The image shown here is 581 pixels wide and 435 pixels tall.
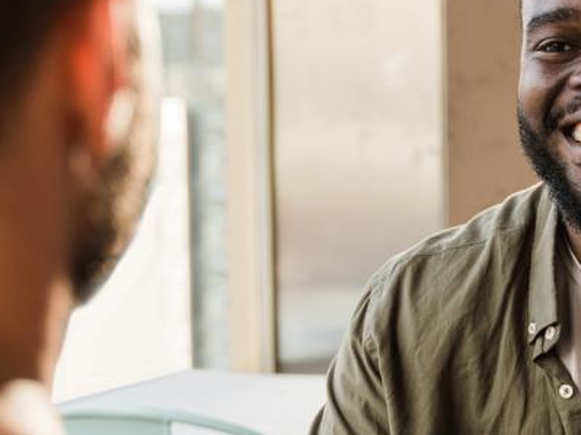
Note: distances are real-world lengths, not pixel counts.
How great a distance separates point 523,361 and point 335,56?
2.33 metres

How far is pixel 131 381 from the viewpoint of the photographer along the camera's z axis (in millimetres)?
3760

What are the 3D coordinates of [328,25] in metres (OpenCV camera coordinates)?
(0.09, -0.43, 3.90)

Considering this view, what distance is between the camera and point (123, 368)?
12.6 ft

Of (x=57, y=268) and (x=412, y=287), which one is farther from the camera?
(x=412, y=287)

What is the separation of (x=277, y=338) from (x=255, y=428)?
1.17 m

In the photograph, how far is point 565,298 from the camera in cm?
166

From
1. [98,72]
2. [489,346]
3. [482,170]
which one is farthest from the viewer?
[482,170]

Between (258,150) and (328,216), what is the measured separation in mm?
217

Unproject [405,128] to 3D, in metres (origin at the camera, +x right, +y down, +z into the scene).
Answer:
(0.26, -0.20, 3.84)

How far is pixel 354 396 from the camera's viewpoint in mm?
1662

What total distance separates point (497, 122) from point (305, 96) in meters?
0.50

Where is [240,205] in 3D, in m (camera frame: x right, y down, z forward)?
(-0.11, -0.03, 3.92)

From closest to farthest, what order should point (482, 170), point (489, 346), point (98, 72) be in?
point (98, 72) < point (489, 346) < point (482, 170)

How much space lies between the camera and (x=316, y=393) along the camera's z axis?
3309 mm

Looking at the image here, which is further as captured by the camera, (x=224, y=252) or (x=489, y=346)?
(x=224, y=252)

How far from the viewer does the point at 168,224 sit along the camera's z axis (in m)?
3.97

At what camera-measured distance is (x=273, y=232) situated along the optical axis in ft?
12.9

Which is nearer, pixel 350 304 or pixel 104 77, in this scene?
pixel 104 77

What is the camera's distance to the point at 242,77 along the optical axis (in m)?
3.93

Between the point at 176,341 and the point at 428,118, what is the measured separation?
31.1 inches

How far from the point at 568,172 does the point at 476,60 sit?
6.41 ft

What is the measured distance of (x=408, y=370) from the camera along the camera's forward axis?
5.47 feet
